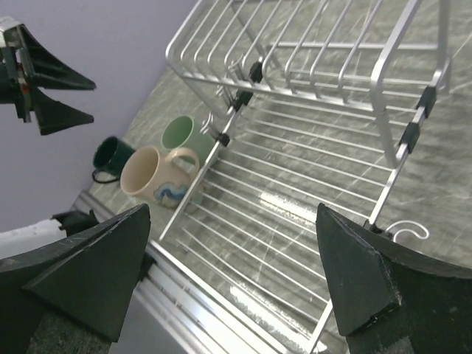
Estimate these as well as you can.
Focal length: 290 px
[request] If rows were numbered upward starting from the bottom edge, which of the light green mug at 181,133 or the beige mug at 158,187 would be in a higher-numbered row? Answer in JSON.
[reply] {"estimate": "the light green mug"}
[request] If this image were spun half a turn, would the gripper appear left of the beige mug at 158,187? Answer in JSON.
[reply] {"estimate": "yes"}
